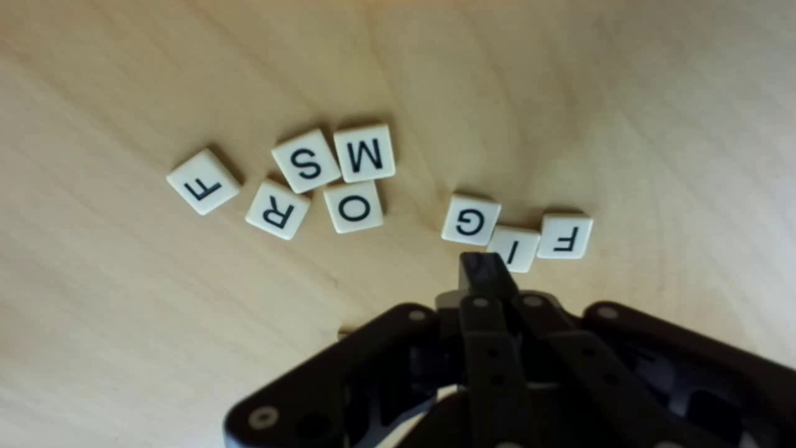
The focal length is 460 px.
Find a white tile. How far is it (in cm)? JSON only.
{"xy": [200, 179], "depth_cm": 15.8}
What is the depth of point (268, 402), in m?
0.089
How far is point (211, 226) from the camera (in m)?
0.173
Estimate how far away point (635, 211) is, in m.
0.174
